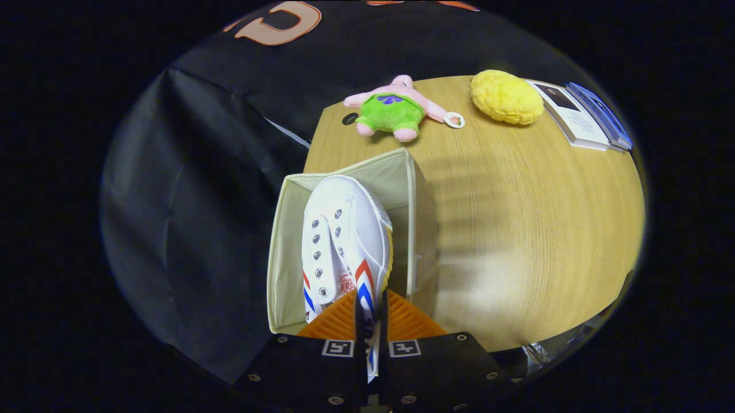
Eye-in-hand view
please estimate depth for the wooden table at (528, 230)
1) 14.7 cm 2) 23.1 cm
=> 2
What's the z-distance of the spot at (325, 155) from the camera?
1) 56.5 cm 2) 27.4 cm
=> 1
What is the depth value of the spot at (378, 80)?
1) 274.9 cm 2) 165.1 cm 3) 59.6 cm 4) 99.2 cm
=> 3
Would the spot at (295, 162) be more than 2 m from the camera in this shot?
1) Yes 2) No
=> 2
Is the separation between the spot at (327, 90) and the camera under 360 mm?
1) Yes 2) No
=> 2
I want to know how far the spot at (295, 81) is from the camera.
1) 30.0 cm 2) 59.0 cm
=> 2
